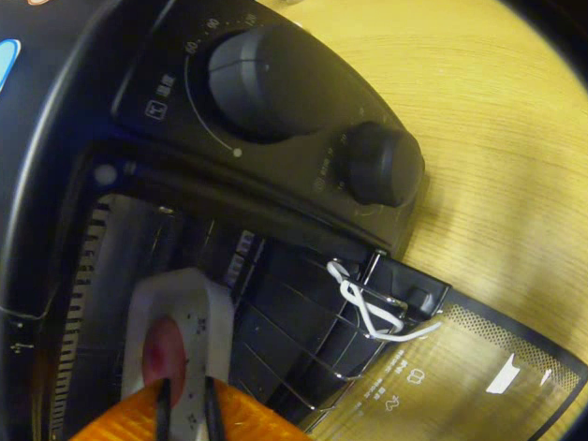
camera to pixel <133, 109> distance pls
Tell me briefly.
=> It's about 0.064 m away.
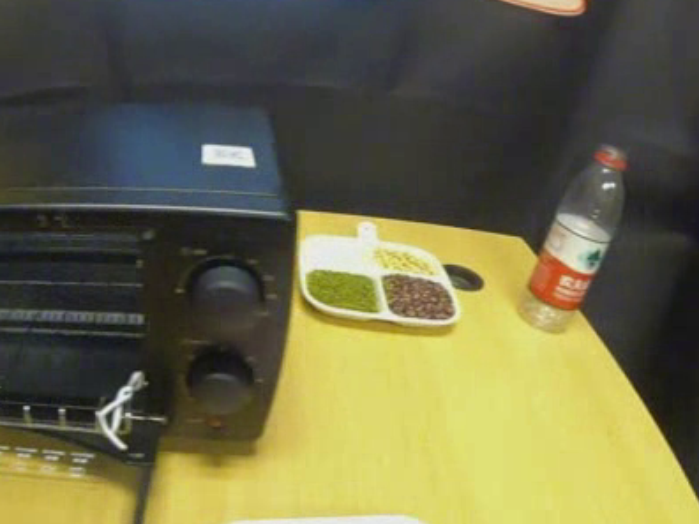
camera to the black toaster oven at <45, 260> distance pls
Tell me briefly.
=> It's about 0.472 m away.
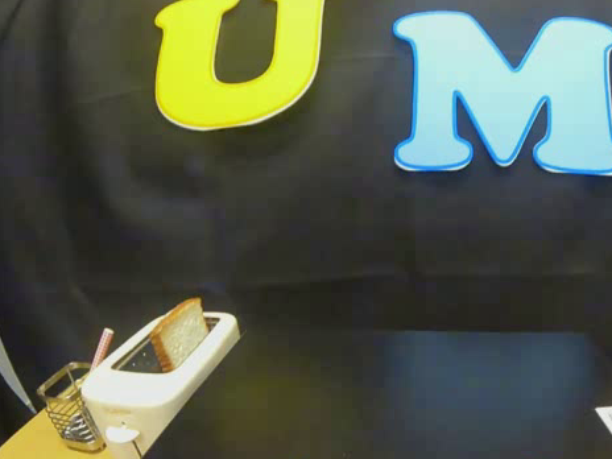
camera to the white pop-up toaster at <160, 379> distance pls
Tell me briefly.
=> It's about 0.345 m away.
